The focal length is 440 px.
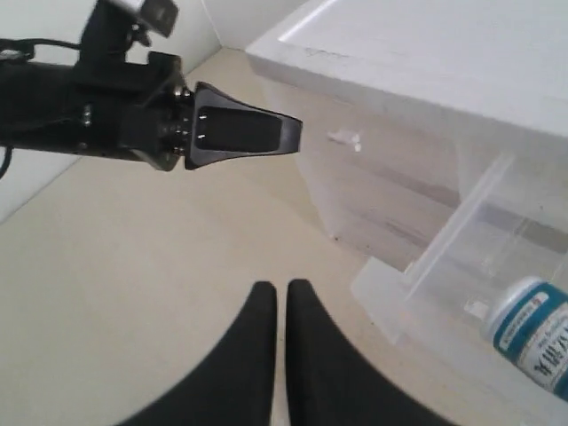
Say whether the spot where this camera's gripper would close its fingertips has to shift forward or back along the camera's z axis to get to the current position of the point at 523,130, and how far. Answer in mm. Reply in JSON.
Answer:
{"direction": "forward", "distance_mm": 61}

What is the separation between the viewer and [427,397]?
0.35m

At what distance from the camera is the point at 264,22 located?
29.59 inches

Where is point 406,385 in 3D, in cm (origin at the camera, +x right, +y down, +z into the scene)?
(10.1, 15.4, 35.7)

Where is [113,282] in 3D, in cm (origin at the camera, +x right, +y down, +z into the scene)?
(-21.9, 11.5, 57.3)

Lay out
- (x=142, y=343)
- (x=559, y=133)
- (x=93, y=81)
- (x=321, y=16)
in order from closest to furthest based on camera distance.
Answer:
1. (x=559, y=133)
2. (x=93, y=81)
3. (x=321, y=16)
4. (x=142, y=343)

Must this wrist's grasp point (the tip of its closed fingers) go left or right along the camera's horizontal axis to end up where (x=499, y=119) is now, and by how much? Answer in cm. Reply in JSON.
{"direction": "right", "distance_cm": 9.3}

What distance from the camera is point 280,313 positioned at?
10.2 centimetres

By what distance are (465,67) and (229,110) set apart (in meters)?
0.14

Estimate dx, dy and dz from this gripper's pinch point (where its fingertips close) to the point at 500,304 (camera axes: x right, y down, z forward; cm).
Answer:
(9.3, 1.4, 6.5)

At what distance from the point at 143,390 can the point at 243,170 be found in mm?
307

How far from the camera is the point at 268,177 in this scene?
59.9 cm

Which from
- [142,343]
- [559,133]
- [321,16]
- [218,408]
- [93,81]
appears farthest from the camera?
[142,343]

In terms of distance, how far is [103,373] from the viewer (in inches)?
18.96

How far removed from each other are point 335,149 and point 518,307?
179 mm

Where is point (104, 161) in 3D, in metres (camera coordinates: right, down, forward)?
(-0.324, -0.062, 0.803)

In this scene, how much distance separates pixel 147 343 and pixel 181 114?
0.32 meters

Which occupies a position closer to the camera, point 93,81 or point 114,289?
point 93,81

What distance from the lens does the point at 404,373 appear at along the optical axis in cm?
36.4

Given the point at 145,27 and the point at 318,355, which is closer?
the point at 318,355

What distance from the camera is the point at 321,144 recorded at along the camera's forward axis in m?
0.34

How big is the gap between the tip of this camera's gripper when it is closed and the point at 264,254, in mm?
389

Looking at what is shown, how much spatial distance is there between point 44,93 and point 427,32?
226 millimetres

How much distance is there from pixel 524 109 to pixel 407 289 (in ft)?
0.30

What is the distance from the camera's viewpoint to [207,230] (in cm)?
57.2

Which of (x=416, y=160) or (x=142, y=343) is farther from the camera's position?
(x=142, y=343)

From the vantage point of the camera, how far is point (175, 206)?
632 millimetres
